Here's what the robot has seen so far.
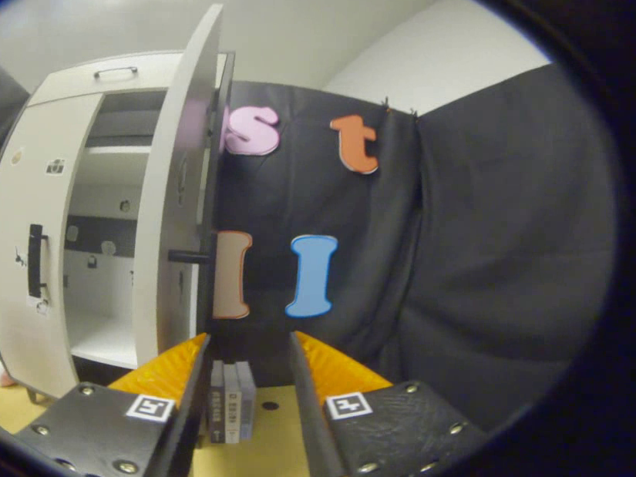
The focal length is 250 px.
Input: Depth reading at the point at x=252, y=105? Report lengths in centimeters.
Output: 76.7 cm
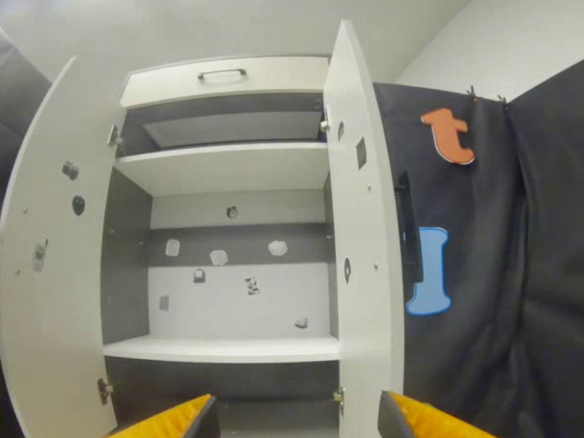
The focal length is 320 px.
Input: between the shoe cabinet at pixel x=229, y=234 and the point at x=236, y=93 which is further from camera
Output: the shoe cabinet at pixel x=229, y=234
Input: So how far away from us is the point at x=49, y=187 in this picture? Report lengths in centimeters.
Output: 41.7 cm
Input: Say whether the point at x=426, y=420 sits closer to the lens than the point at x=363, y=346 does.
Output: yes
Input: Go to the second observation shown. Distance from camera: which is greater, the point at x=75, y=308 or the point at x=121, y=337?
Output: the point at x=121, y=337
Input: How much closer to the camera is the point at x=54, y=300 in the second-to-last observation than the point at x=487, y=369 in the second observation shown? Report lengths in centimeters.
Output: 63.3 cm
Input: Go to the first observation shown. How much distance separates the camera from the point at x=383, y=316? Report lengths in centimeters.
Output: 97.3 cm
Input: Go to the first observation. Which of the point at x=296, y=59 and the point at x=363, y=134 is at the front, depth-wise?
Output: the point at x=363, y=134
